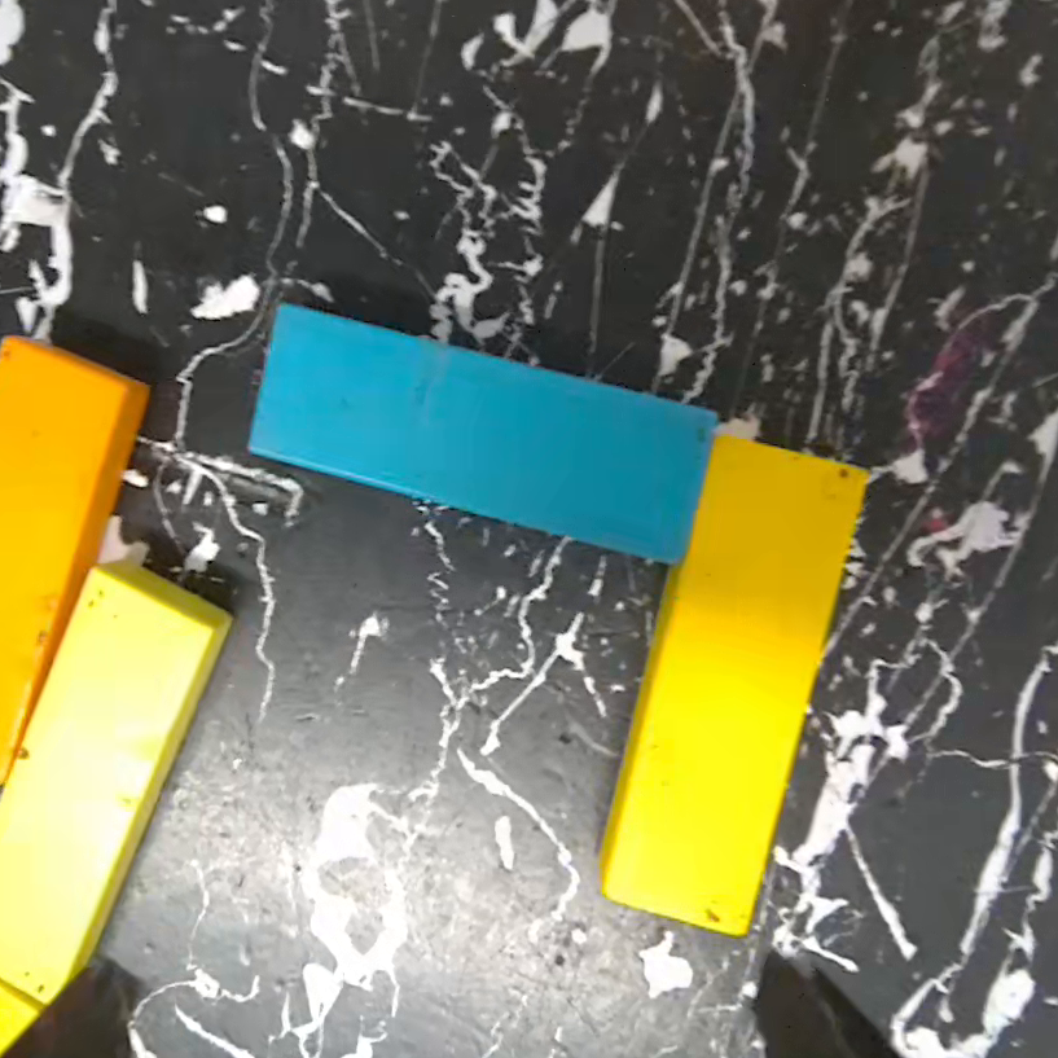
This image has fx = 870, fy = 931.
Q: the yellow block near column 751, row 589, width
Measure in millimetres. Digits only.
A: 32
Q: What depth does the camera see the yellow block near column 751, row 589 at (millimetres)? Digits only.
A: 167
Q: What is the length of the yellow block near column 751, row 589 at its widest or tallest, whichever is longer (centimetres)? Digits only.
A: 8.8
